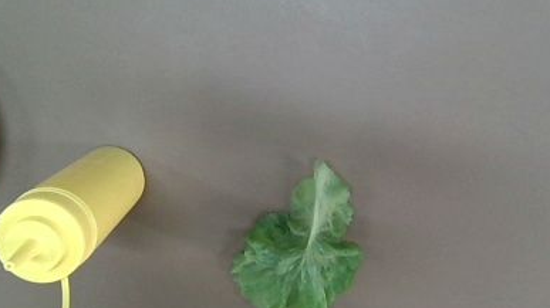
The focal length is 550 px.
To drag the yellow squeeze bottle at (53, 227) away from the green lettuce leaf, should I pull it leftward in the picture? Yes
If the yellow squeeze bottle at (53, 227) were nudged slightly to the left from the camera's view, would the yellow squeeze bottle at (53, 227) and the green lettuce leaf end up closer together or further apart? Further apart
